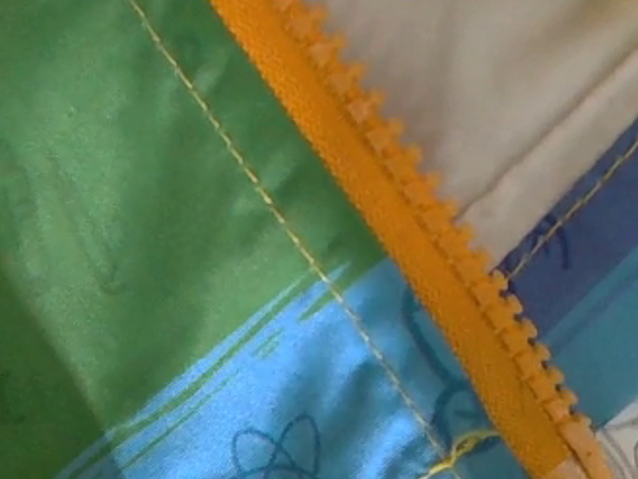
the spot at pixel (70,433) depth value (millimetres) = 88
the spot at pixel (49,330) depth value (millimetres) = 87
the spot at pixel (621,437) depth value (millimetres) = 87
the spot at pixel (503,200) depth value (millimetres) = 83
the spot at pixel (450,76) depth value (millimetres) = 85
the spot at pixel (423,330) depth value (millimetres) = 84
